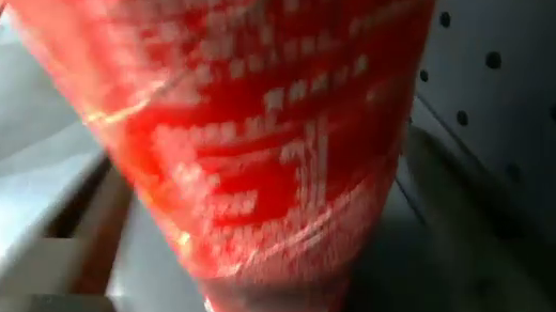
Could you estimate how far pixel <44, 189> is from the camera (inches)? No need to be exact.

Close to 9 inches.

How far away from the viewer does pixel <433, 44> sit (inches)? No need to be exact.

6 inches from the camera.

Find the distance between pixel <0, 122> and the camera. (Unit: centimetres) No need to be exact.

Estimated at 27 centimetres.

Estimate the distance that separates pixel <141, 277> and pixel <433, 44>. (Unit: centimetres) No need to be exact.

Around 18 centimetres, point to point.

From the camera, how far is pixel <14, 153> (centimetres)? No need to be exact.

25 centimetres or so.

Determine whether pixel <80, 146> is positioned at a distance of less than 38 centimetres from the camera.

yes

